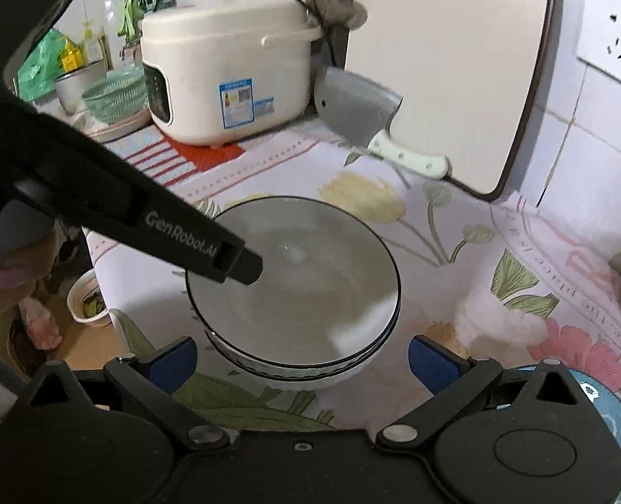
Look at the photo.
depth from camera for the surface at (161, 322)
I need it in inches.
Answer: 9.4in
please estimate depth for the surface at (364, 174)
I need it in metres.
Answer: 0.381m
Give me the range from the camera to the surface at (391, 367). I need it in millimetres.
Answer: 211mm
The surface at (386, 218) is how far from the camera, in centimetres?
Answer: 32.6cm
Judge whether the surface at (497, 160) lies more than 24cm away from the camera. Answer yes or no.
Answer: yes
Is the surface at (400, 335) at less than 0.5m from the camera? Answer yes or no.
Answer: yes
